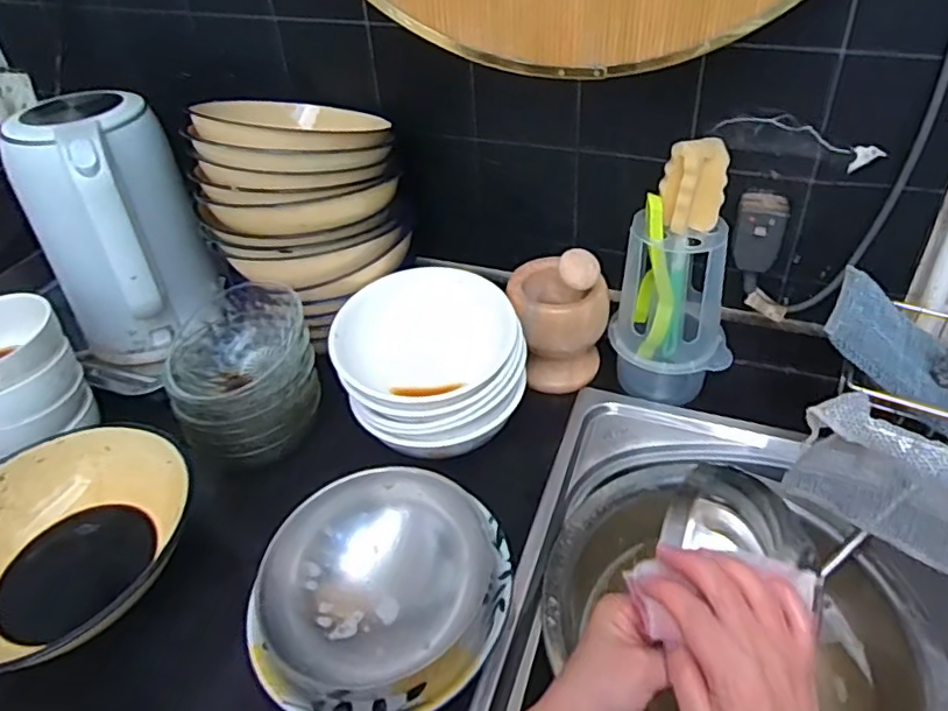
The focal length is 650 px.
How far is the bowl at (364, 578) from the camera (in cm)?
46.6
